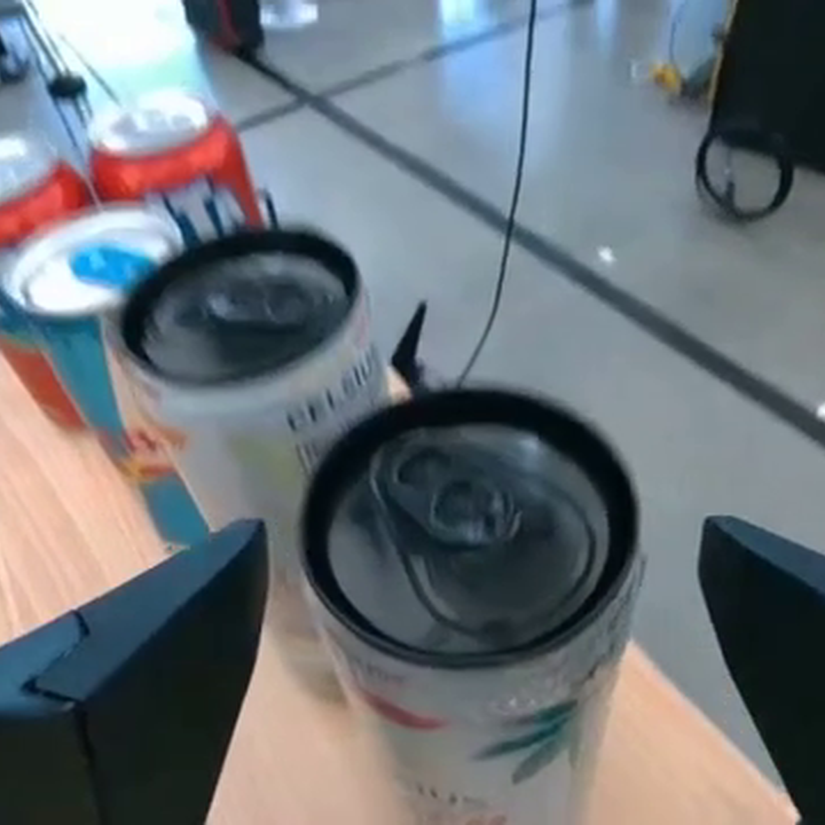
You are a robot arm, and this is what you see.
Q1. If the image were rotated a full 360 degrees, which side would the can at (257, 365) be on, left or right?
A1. Left.

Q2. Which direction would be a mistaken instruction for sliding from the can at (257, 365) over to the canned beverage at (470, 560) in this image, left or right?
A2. Left.

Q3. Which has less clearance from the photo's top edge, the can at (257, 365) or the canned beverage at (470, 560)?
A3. The can.

